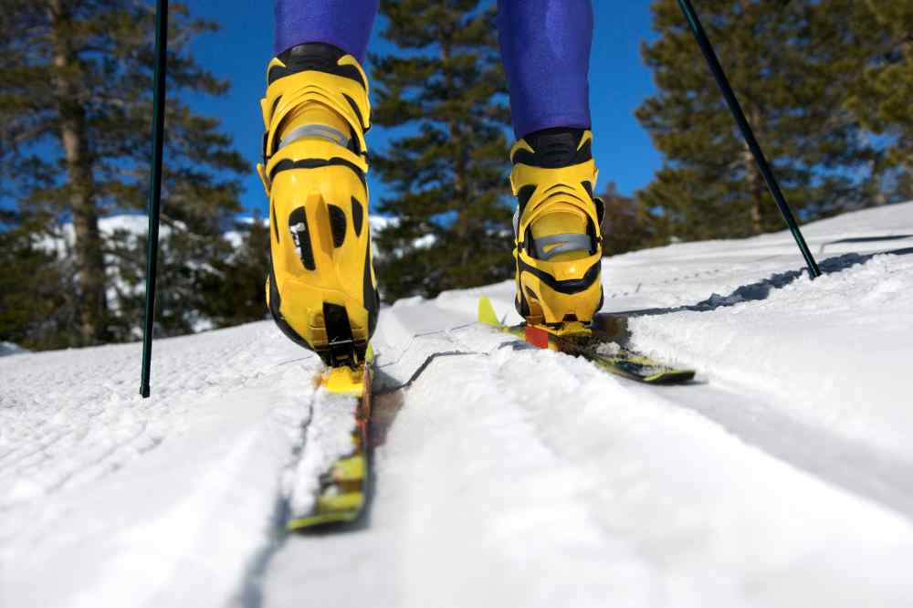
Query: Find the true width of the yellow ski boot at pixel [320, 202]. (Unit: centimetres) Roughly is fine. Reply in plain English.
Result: 9 cm wide.
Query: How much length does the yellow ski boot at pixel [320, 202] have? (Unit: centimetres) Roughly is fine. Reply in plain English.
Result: It measures roughly 31 cm.
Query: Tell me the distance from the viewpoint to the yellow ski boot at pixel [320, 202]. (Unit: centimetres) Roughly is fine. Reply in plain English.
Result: 59 cm, roughly.
